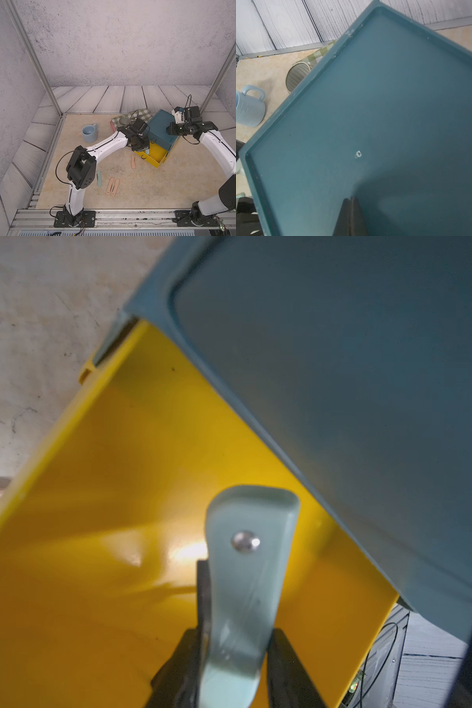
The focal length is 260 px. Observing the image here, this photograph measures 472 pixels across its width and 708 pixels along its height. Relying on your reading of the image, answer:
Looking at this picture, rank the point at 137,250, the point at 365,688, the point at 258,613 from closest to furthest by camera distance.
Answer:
the point at 258,613
the point at 137,250
the point at 365,688

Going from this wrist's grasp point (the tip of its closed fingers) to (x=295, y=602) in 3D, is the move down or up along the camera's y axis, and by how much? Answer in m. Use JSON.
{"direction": "down", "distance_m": 0.036}

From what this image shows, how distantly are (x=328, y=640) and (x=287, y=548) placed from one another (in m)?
0.141

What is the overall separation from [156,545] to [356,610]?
12.9 cm

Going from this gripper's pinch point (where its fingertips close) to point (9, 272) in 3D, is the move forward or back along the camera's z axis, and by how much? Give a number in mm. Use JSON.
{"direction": "forward", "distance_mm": 45}

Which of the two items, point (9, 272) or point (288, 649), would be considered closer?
point (288, 649)

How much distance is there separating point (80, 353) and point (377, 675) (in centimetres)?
68.4

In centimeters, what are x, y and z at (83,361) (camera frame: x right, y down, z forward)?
(-9.5, -6.3, 16.3)

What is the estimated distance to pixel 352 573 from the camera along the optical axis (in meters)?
0.179

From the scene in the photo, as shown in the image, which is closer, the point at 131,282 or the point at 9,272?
the point at 9,272

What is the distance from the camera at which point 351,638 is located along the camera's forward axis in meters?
0.158

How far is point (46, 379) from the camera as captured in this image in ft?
0.505

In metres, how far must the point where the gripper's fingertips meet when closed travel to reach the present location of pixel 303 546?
0.117

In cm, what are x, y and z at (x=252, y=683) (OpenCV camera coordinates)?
(0.5, 6.2, 8.0)

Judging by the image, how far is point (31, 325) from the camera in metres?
0.146

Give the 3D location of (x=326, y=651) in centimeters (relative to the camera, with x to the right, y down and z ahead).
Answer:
(5.6, 10.5, 16.3)

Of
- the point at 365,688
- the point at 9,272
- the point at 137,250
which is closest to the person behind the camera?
the point at 9,272

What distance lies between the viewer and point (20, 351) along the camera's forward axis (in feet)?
0.476

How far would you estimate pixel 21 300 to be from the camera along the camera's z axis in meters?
0.142

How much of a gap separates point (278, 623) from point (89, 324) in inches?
8.97

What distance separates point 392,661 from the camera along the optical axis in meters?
0.552

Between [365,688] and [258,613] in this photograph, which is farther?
[365,688]

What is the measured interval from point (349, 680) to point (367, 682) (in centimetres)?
48.0

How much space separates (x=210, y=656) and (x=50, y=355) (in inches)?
6.76

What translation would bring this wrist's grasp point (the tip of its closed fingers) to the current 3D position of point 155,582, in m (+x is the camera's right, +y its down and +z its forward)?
(-0.044, 0.006, 0.059)

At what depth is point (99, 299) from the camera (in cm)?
16.3

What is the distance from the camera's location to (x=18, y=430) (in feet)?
0.492
